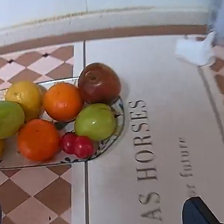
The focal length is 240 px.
Would a ruler show the dark red apple at column 98, row 83 as wider than 0.038 m? Answer yes or no.
Answer: yes
How much distance separates the camera from the oval patterned plate at column 112, row 140? Measure in meters.
Answer: 0.345 m
Which is nearer to us in this shot, the green apple at column 4, row 120 or the crumpled tissue at column 194, row 49?
Answer: the green apple
